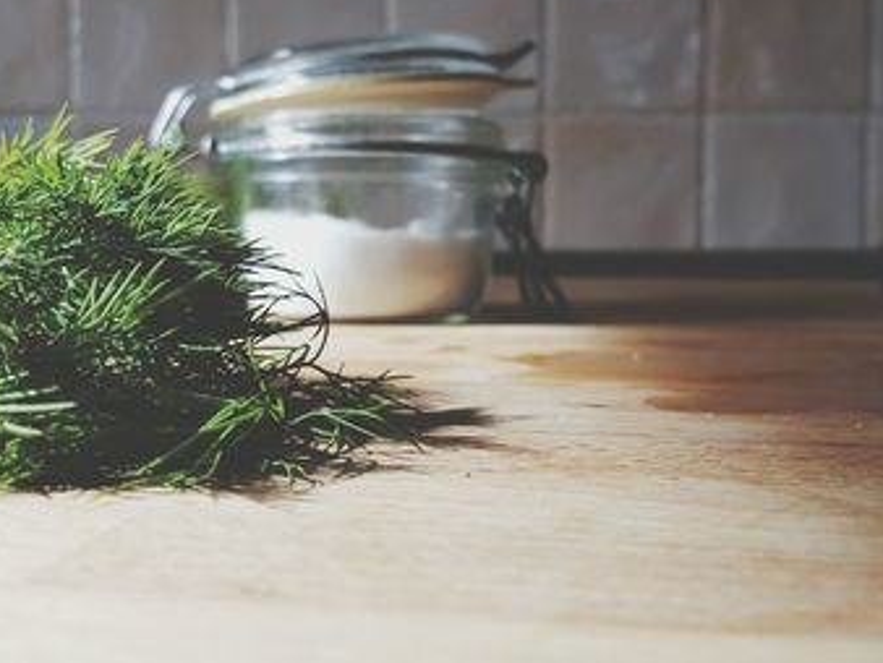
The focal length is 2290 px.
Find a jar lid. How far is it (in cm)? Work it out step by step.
Position in the image: (348, 79)
Opposite edges: (163, 103), (531, 50)
Size in pixels = sqrt((531 - 163)**2 + (103 - 50)**2) = 372 px
Actual size ~ 15.6 cm
Depth = focal length * actual size / size in pixels = 2290 * 15.6 / 372 = 96.0 cm
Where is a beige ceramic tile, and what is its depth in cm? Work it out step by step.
Position in the image: (785, 181)
Opposite edges: (706, 186), (860, 176)
Size in pixels = sqrt((860 - 706)**2 + (186 - 176)**2) = 154 px
Actual size ~ 9.2 cm
Depth = focal length * actual size / size in pixels = 2290 * 9.2 / 154 = 136.8 cm
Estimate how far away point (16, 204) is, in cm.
66.0
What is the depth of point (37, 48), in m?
1.384
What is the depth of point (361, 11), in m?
1.378
